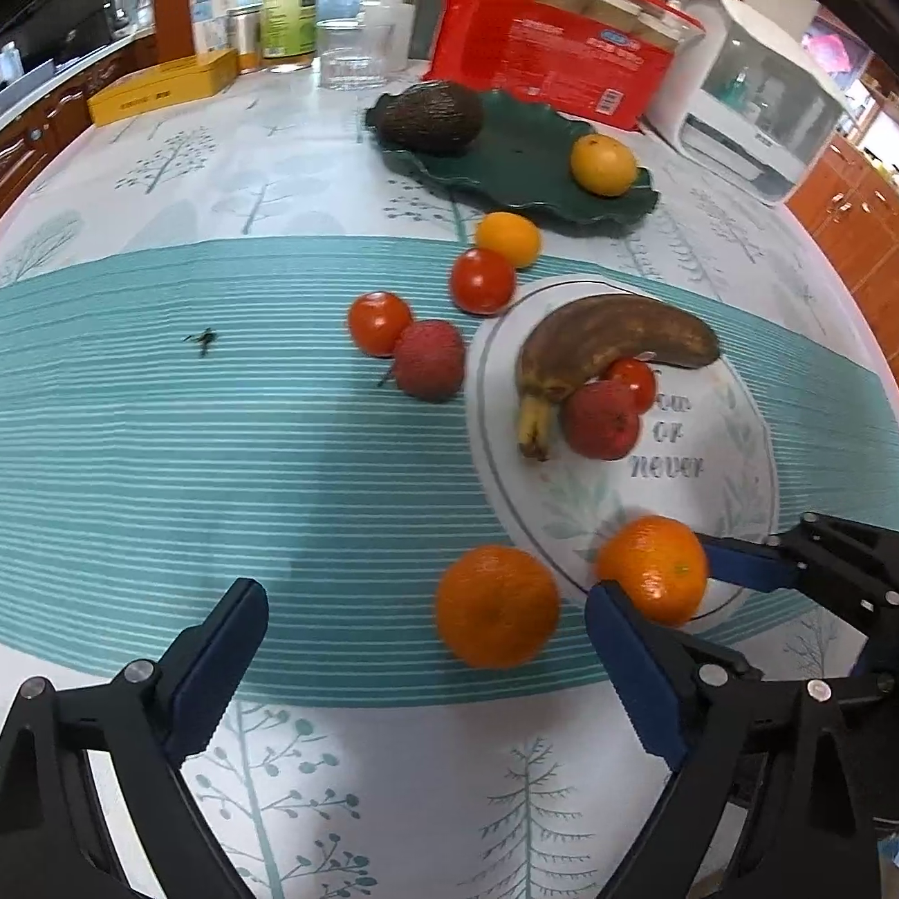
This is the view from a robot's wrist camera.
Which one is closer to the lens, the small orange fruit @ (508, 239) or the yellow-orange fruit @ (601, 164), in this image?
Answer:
The small orange fruit, I think.
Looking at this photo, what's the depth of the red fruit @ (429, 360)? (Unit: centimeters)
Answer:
It's 15.5 cm away.
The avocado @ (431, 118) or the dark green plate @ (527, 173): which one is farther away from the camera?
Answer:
the dark green plate
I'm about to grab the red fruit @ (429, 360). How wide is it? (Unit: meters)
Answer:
About 0.027 m, judging by the image.
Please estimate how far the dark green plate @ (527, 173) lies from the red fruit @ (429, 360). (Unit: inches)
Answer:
8.7 in or so.
